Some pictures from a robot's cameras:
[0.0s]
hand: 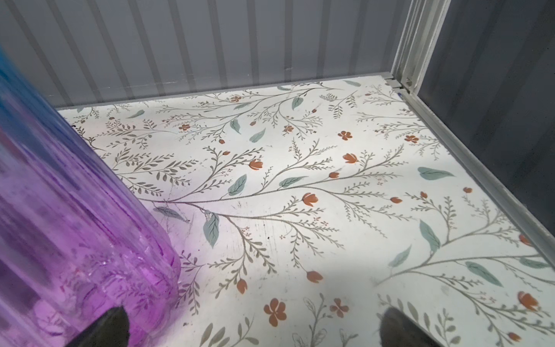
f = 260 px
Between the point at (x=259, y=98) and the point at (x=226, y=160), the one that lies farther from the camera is the point at (x=259, y=98).
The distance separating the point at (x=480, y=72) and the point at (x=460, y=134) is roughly 0.077 meters.
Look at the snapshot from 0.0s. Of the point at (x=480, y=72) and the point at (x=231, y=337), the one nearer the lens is the point at (x=231, y=337).
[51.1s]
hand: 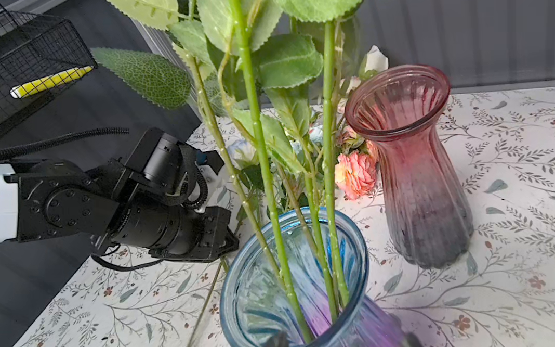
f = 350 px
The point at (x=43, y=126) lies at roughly 0.760 meters from the camera.
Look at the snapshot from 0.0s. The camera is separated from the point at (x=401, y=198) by 0.260 meters.
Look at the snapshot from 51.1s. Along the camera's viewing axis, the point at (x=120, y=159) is 0.419 meters out.
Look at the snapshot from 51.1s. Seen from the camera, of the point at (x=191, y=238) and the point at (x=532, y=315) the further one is the point at (x=191, y=238).
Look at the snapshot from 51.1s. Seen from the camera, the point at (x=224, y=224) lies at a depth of 0.499 meters.
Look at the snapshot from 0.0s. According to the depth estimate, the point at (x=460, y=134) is 0.384 meters from the camera.
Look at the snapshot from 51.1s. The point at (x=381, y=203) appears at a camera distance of 0.510 meters.
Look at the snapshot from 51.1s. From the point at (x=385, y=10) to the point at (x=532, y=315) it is 0.501 meters.
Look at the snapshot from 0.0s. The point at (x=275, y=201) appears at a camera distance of 0.258 meters.
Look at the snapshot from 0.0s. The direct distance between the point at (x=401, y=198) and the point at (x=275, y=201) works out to 0.120 meters.
